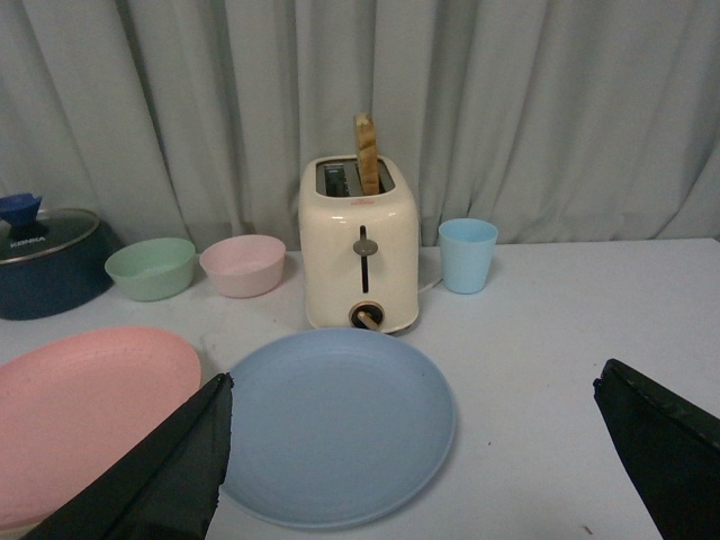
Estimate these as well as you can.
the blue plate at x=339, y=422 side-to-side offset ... Left: 0.029 m
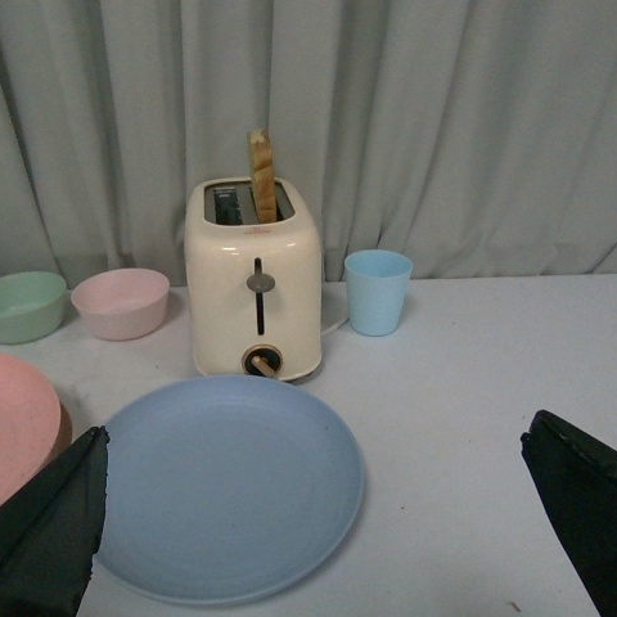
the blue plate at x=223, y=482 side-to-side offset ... Left: 0.035 m
